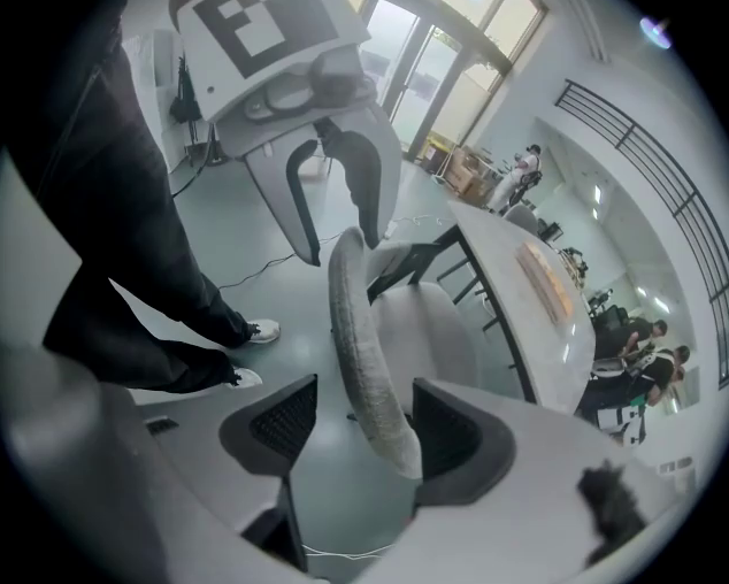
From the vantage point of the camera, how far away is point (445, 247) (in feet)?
1.638

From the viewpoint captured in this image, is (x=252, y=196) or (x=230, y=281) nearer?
(x=230, y=281)

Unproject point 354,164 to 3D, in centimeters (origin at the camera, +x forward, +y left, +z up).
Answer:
(12.8, 0.8, 10.9)

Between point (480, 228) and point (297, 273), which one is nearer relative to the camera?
point (480, 228)

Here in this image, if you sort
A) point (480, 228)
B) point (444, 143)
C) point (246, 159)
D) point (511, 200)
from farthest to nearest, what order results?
point (444, 143) → point (511, 200) → point (480, 228) → point (246, 159)

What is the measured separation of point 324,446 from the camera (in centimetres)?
63.6

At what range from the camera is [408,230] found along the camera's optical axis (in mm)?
1572

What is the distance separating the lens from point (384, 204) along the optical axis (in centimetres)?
12.9

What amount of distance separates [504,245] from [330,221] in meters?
1.232

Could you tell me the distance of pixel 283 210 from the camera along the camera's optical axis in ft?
0.350

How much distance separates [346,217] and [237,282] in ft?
3.240

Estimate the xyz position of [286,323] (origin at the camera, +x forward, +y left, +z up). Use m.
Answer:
(0.873, 0.416, -0.170)

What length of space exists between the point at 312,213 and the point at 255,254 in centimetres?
59.1

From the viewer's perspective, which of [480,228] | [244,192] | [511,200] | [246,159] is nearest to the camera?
[246,159]

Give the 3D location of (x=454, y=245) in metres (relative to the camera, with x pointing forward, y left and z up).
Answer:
(1.726, -0.986, 0.509)

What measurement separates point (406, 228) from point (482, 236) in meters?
1.268

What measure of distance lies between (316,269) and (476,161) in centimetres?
355.8

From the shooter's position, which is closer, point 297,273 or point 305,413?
point 305,413

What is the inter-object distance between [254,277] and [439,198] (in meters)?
2.572

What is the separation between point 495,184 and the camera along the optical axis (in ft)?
8.840

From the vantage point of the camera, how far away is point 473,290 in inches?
57.26

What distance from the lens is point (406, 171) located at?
2390 millimetres

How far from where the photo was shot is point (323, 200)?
145.1cm
